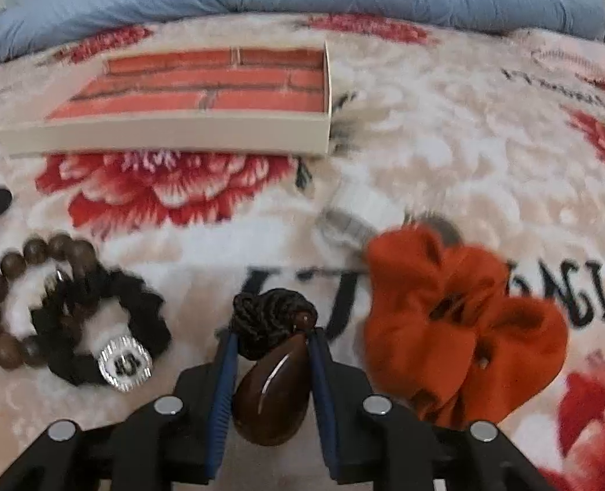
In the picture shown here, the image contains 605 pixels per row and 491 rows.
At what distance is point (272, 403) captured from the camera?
0.318 feet

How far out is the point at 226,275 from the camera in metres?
0.186

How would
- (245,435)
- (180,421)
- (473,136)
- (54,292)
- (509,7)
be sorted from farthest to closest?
(509,7), (473,136), (54,292), (245,435), (180,421)

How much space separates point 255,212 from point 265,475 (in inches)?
6.12

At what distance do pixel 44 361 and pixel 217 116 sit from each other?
19.9cm

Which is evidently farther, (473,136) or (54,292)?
(473,136)

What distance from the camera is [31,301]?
0.165m

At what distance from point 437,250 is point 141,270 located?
0.155 metres

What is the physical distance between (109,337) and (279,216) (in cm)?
12.4

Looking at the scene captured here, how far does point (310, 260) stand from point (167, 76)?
346 millimetres

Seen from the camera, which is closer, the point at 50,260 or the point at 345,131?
the point at 50,260

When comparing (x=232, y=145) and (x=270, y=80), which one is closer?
(x=232, y=145)

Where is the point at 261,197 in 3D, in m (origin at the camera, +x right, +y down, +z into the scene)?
(-0.027, -0.032, 0.236)

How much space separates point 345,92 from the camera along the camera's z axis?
0.366 meters

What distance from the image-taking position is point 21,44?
0.654m

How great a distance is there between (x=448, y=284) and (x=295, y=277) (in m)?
0.079

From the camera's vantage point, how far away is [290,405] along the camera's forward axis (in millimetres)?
101

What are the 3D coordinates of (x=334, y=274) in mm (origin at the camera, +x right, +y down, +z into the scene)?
(17, 15, 188)

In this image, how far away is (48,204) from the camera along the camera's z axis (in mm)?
227

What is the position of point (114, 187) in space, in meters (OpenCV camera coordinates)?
(-0.141, -0.044, 0.240)

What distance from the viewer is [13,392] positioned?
4.78 inches

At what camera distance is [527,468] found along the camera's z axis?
52mm

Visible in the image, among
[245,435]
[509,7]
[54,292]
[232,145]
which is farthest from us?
[509,7]
